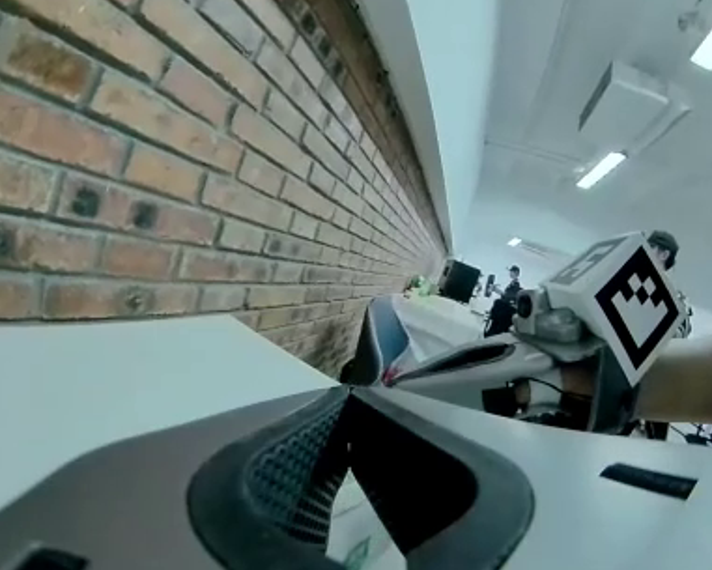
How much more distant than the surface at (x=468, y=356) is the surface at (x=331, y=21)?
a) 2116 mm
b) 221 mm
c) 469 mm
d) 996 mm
b
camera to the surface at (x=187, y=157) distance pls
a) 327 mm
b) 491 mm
a
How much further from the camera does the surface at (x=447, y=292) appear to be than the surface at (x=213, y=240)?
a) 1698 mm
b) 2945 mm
b
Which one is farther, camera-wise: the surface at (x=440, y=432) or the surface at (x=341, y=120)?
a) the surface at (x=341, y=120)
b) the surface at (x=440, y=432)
a
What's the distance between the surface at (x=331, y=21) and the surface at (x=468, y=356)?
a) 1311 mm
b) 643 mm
b
